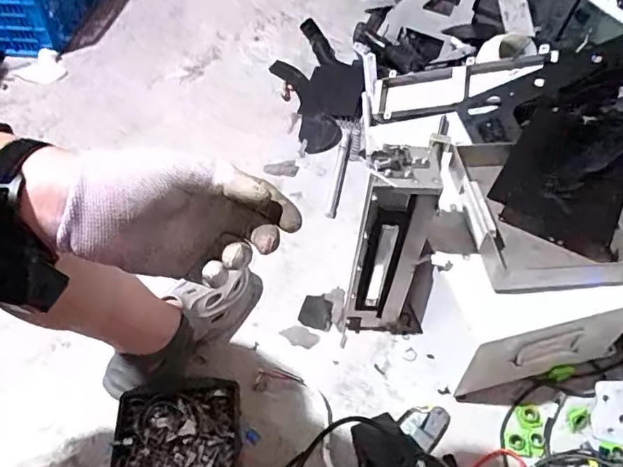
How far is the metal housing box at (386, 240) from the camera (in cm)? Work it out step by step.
Endpoints: (416, 147), (381, 331)
Actual span ≈ 27.8 cm
Span in pixels = √((416 - 381)² + (331 - 147)²) = 187 px
Focal length ≈ 520 px
Distance from the camera = focal length · actual span / span in pixels = 520 · 27.8 / 187 = 77.3 cm
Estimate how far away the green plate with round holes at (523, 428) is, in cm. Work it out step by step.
Endpoints: (524, 405), (524, 457)
Actual span ≈ 7.7 cm
Span in pixels = 457 - 405 = 52 px
Distance from the camera = focal length · actual span / span in pixels = 520 · 7.7 / 52 = 77.0 cm
